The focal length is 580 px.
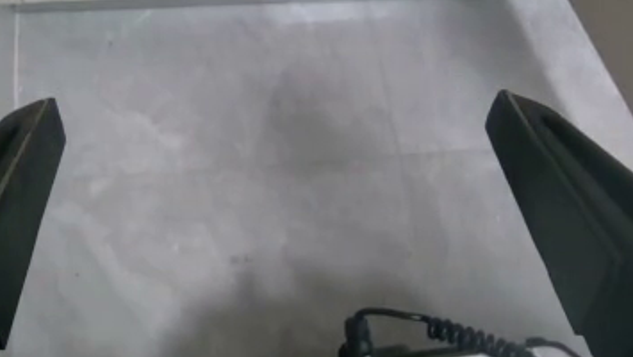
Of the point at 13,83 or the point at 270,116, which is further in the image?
the point at 270,116

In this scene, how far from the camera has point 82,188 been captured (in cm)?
75.5

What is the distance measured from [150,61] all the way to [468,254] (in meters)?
0.533

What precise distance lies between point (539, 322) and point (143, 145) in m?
0.601

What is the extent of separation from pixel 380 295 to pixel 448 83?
356mm

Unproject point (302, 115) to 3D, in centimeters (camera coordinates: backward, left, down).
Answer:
(-86.8, 2.5, -9.5)

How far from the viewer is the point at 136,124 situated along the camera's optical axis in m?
0.799

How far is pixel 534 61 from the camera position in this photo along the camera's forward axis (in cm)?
100.1

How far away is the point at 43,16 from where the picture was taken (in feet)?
2.601

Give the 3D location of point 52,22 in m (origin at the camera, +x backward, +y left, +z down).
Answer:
(-0.796, 0.388, -0.229)

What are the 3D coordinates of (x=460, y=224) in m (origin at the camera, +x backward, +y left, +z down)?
(-0.870, -0.200, 0.063)

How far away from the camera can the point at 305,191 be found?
2.728 feet

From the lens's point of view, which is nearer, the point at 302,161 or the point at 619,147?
the point at 302,161

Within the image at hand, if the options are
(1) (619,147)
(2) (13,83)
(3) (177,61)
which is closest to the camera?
(2) (13,83)

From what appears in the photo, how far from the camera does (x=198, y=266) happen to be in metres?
0.764

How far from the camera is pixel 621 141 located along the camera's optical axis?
0.994 meters

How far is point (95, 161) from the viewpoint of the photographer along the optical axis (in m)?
0.768

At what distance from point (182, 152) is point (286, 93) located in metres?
0.182

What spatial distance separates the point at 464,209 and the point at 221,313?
0.378 m

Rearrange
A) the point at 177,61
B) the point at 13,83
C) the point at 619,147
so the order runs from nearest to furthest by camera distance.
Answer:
the point at 13,83 < the point at 177,61 < the point at 619,147

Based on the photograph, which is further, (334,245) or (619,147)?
(619,147)

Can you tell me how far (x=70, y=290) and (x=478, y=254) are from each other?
1.834 ft

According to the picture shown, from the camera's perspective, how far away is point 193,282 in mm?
757
